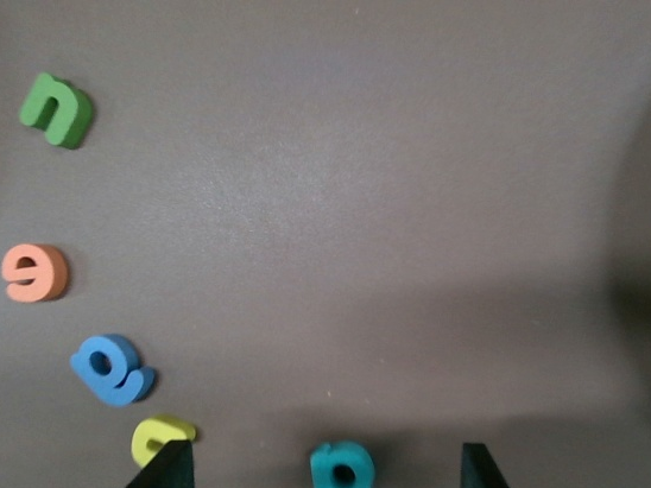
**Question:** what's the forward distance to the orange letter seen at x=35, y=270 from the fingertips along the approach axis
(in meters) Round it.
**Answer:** 0.04 meters.

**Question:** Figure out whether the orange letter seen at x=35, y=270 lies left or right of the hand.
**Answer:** Left.

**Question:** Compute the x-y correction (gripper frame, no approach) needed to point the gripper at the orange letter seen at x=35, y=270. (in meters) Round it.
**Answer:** Left by 0.13 meters; up by 0.06 meters.

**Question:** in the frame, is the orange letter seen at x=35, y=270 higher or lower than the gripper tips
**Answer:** Higher.

